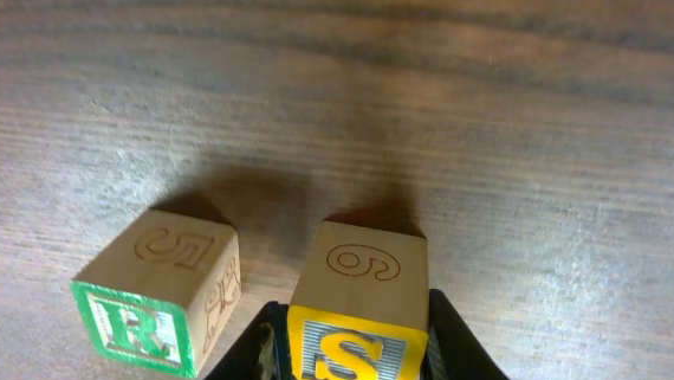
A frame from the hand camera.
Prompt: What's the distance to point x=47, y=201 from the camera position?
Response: About 12.8 centimetres

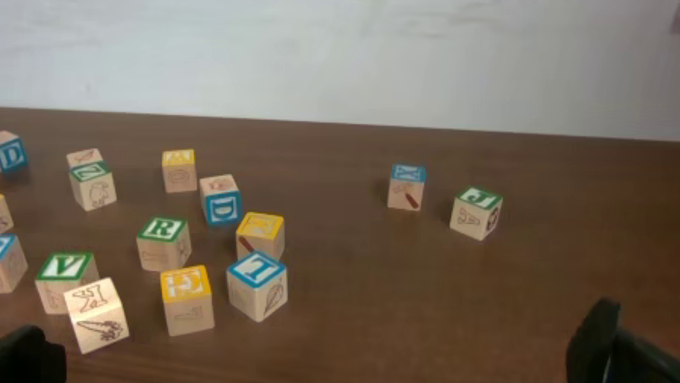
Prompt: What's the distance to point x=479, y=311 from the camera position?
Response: About 35.5 centimetres

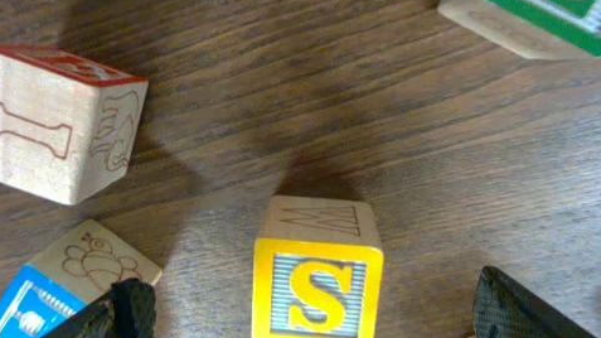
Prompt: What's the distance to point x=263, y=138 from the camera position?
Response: About 12.5 centimetres

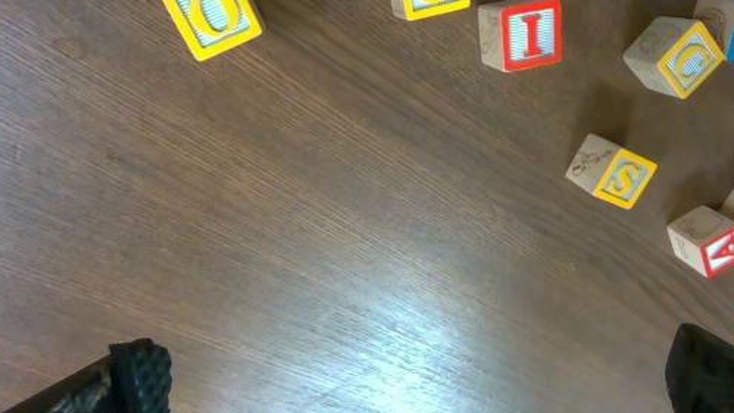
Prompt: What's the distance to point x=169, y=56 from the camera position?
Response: About 23.1 centimetres

